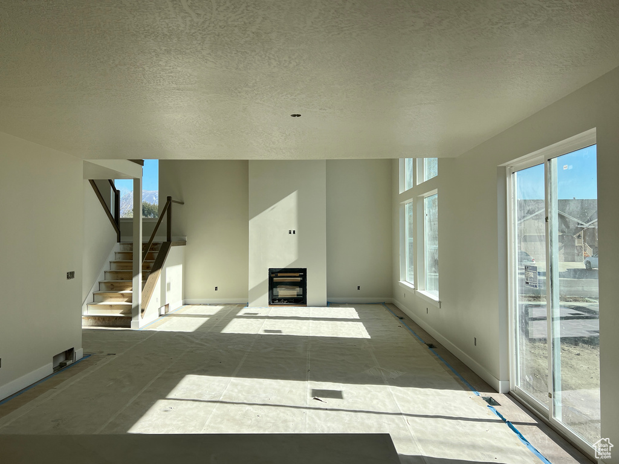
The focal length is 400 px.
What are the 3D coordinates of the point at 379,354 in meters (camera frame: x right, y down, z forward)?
(0.94, 1.64, 5.27)

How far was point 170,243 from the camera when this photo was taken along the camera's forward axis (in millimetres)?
8180

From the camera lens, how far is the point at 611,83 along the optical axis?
7.98 ft

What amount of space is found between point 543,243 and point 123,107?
3.65 m

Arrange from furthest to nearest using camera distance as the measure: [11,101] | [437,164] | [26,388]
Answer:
[437,164]
[26,388]
[11,101]

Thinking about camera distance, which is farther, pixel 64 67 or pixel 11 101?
pixel 11 101

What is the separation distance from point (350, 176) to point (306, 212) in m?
1.56

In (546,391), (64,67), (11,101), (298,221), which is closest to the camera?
(64,67)

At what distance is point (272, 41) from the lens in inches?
79.3

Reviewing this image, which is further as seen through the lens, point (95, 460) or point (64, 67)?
point (64, 67)

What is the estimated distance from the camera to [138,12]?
68.4 inches

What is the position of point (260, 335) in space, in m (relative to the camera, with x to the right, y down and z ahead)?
(-0.79, 1.65, 6.31)

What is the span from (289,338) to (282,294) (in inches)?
110

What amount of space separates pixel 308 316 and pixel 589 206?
572 centimetres

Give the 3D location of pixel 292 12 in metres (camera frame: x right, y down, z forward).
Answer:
(-0.07, -0.97, 1.74)

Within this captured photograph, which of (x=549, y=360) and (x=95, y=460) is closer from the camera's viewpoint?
(x=95, y=460)

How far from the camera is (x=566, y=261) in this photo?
10.2 feet

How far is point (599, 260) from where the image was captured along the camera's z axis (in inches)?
101

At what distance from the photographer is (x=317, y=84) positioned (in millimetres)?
2615

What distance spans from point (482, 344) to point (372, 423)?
71.4 inches

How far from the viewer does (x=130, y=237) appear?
9031 mm

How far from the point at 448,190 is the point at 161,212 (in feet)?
20.7

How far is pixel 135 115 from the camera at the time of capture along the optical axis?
3.27 meters
